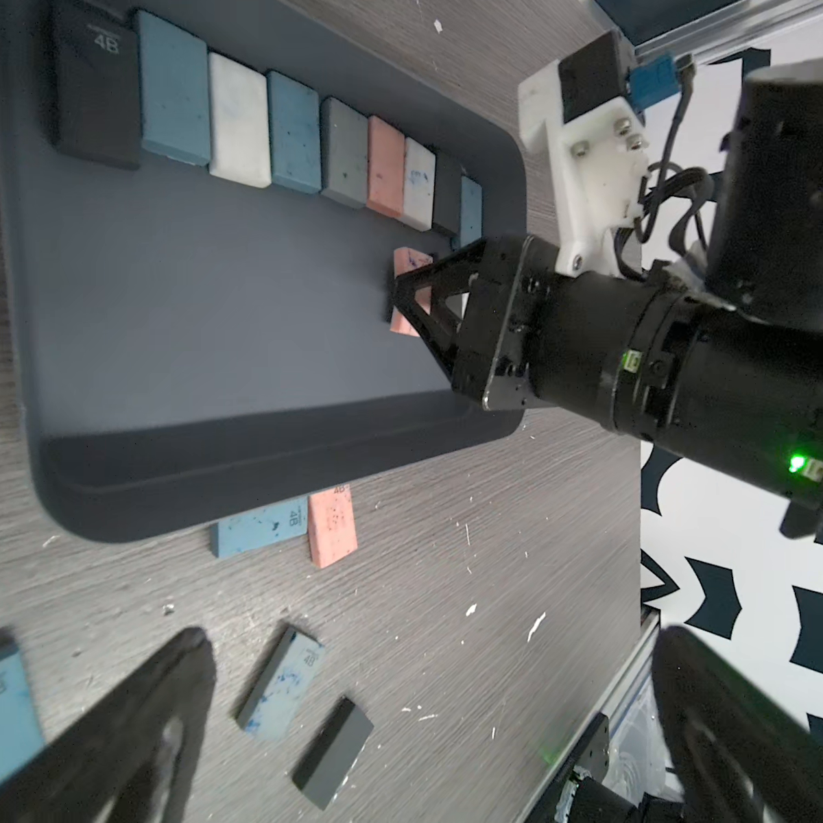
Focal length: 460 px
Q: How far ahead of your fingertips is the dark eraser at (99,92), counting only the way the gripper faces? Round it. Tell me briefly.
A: About 13 cm, forward only.
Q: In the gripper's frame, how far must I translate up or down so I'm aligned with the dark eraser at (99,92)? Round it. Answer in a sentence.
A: In gripper coordinates, the vertical correction needed to align with the dark eraser at (99,92) is 10 cm up.
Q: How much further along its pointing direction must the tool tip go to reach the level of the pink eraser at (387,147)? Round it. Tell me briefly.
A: Around 23 cm forward.
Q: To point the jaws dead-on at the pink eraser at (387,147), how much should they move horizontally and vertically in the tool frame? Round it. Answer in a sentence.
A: The sideways and vertical offset from the gripper's axis to the pink eraser at (387,147) is 2 cm left and 9 cm up.
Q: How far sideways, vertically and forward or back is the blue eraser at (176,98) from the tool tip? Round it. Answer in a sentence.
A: Travel 10 cm left, 10 cm up and 15 cm forward.
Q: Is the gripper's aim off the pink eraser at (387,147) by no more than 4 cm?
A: no
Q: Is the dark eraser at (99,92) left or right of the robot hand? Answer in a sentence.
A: Pretty sure it's left.
